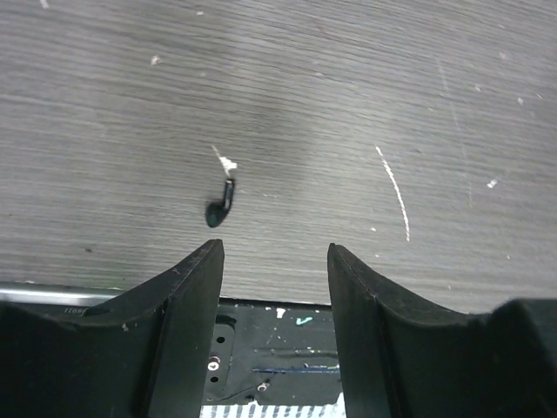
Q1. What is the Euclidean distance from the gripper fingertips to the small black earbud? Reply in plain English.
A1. roughly 7.5 cm

